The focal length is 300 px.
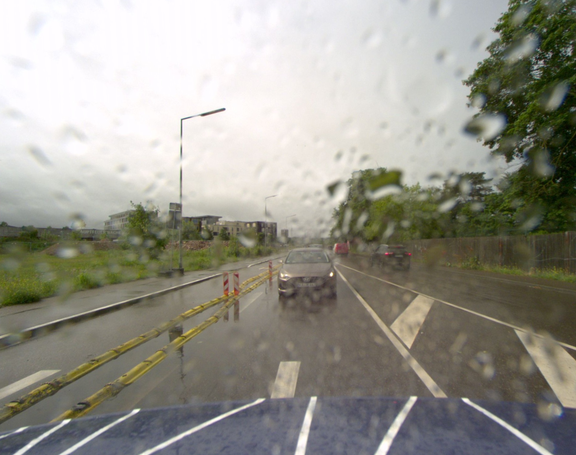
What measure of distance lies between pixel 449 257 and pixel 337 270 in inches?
373

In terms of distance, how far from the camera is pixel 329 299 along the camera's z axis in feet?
28.4

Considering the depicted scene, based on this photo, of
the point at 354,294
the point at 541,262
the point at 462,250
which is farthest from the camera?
the point at 462,250

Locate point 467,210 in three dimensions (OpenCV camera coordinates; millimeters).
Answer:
(40766, -3751, 63482)

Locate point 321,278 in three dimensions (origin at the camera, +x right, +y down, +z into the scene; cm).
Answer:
(99, 145, 814)

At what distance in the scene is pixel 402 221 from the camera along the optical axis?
30.3 meters

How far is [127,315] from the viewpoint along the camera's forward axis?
775cm

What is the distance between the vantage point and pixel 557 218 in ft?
179

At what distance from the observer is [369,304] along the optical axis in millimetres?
7733

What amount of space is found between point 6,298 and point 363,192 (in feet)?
127

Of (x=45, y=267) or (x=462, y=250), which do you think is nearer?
(x=462, y=250)

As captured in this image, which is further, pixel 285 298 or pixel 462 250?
pixel 462 250

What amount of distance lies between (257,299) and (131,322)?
3491mm

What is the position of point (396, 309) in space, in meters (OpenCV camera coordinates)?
(2.79, 2.09, 7.18)

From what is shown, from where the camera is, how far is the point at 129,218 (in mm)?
25962

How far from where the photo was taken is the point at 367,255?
40815 mm

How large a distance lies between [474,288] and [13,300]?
2078 centimetres

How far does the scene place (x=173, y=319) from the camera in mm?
7055

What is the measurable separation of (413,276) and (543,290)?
17.3ft

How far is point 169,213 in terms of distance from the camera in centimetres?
1471

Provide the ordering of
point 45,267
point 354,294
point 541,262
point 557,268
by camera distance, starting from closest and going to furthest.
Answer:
point 354,294 < point 557,268 < point 541,262 < point 45,267

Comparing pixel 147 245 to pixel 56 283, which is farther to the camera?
pixel 147 245

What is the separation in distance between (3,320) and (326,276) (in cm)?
755
